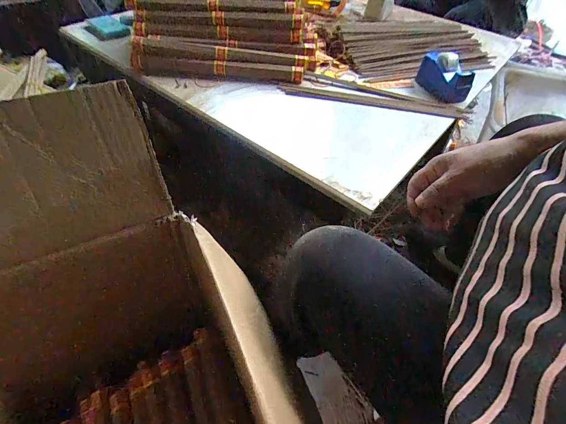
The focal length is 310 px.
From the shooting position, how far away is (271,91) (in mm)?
557

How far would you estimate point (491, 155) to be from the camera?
1.093 ft

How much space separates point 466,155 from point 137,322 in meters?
0.50

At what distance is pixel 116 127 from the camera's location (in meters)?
0.32

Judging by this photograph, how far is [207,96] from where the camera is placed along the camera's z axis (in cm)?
54.4

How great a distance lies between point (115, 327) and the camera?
0.46 meters

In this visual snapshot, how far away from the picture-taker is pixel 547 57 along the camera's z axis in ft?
5.42

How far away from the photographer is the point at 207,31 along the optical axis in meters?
0.58

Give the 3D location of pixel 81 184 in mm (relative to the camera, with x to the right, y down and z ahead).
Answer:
(-213, -30, 329)

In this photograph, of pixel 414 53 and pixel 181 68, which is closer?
pixel 181 68

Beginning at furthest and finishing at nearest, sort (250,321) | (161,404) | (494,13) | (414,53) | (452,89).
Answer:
1. (494,13)
2. (414,53)
3. (452,89)
4. (161,404)
5. (250,321)

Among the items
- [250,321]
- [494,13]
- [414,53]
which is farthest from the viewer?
[494,13]

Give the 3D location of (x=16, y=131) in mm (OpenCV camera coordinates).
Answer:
(-252, -76, 294)

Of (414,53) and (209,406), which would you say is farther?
(414,53)

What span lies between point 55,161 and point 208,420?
372mm

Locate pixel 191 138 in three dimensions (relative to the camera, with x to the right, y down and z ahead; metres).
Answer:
(-0.143, -0.115, 0.485)

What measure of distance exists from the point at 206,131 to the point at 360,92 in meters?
0.29

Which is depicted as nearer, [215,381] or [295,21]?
[215,381]

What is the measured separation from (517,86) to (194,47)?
0.96 m

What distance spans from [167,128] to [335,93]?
0.30 metres

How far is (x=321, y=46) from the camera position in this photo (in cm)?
64.3

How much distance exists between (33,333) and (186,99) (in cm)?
40.7

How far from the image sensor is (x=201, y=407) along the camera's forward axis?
0.43 m
